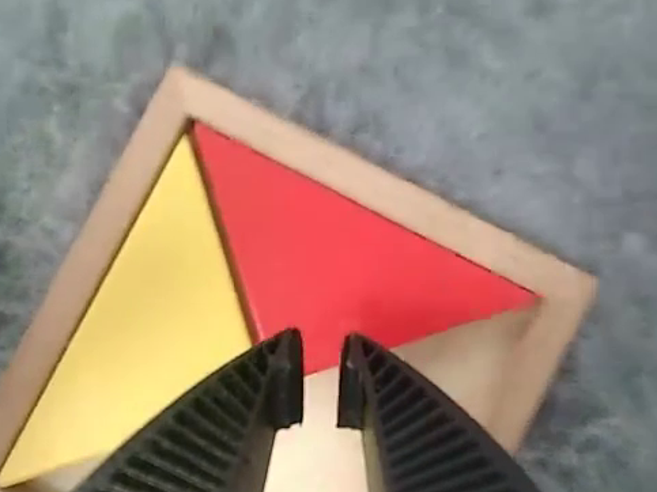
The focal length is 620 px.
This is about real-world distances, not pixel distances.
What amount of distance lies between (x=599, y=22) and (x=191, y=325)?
13.1 cm

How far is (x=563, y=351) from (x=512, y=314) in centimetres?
1.7

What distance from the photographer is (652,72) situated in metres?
0.161

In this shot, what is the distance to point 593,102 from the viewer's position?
161 mm

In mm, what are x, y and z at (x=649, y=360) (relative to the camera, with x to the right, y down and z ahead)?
(82, 29, 159)

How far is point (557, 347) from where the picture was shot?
0.150 meters

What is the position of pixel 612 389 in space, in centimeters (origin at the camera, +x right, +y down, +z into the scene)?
(7.3, 3.7, 15.9)

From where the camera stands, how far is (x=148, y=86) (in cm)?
16.2

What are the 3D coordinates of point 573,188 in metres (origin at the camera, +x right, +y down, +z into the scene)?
(0.063, -0.015, 0.161)

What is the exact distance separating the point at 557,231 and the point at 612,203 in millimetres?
16

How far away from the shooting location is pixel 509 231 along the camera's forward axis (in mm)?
160

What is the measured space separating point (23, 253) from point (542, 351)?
0.133 metres

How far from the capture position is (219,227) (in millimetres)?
157

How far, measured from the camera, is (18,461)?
0.156 meters

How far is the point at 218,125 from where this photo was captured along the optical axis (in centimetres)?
15.4

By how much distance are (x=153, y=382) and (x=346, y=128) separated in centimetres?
8.2

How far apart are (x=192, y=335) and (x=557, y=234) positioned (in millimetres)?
97

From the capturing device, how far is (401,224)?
15.4 cm
